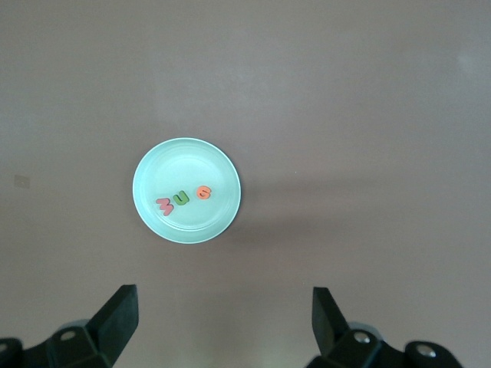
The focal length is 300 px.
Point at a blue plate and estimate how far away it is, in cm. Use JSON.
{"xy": [186, 183], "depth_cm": 56.4}
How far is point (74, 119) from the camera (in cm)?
54.9
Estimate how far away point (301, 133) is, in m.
0.548
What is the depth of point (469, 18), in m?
0.509
